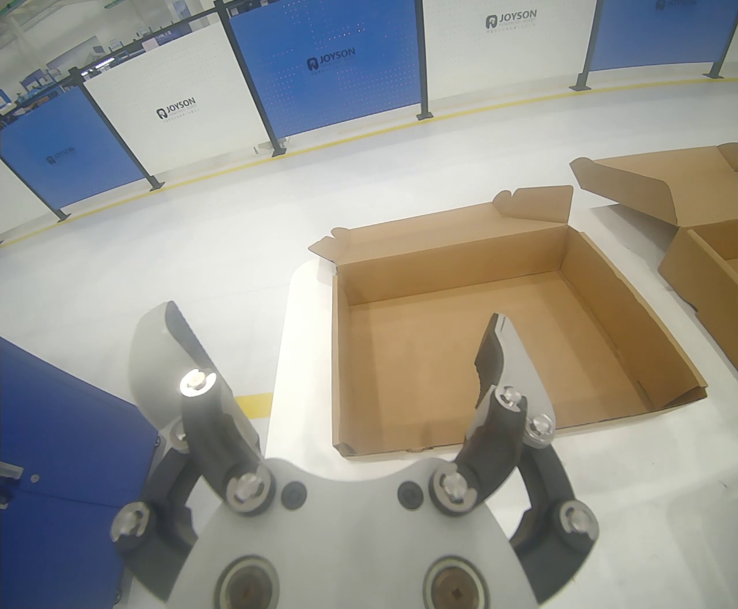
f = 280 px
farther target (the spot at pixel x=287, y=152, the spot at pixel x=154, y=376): The spot at pixel x=287, y=152
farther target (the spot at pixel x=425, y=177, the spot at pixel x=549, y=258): The spot at pixel x=425, y=177
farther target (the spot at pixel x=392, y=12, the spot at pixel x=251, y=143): The spot at pixel x=251, y=143
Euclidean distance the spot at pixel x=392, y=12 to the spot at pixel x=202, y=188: 2.35 m
